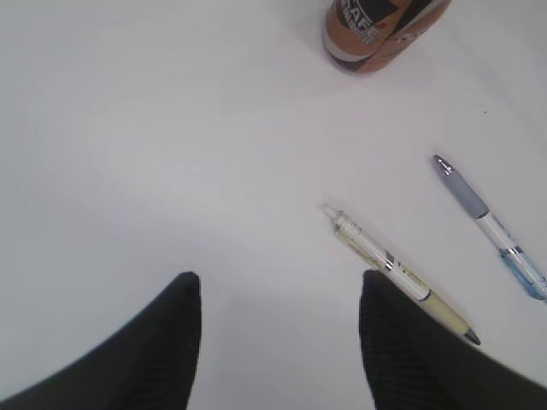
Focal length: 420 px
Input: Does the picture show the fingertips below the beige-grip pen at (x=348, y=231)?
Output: Yes
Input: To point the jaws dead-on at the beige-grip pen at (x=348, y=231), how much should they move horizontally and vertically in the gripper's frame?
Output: Right by 4.8 centimeters, down by 5.6 centimeters
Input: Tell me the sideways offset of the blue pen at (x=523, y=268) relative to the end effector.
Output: Right by 17.8 centimeters
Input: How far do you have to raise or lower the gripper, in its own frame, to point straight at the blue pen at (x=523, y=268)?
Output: Down by 9.1 centimeters
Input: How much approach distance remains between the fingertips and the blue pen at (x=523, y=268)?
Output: 16.8 centimeters
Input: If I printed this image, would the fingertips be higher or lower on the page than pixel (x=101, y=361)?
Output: Higher
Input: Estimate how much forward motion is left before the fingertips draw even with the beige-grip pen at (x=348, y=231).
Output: 15.8 centimeters
